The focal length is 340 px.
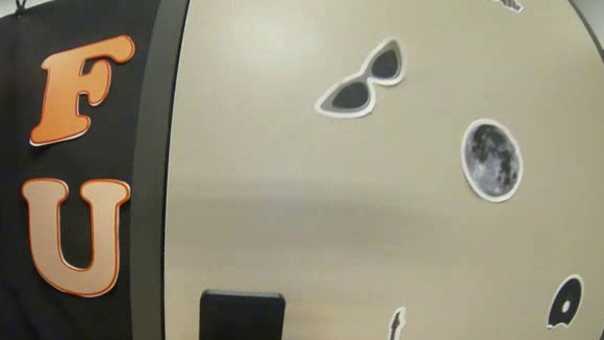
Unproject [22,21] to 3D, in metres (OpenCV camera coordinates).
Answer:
(-0.804, -0.613, 0.700)

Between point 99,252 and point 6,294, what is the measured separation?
1.077ft

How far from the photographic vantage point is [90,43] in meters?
0.687

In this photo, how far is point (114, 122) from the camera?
2.090 feet

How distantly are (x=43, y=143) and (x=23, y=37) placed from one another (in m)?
0.460

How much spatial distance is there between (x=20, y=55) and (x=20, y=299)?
30.18 inches

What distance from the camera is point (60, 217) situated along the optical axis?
0.590 metres

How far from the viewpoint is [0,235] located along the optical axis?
0.564 metres

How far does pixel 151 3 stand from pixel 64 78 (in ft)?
1.009

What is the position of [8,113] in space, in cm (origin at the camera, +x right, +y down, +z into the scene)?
(-72.0, -22.1, 62.9)

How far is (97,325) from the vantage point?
1.830ft

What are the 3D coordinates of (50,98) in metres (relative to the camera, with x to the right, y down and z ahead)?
(-0.575, -0.234, 0.643)

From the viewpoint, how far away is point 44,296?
55.6cm

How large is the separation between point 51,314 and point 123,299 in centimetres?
21.5

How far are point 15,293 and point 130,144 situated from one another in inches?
20.13

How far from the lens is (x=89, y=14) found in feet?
2.346

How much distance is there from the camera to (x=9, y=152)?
0.609m

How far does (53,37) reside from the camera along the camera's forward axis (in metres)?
0.692

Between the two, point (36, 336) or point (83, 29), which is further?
point (83, 29)
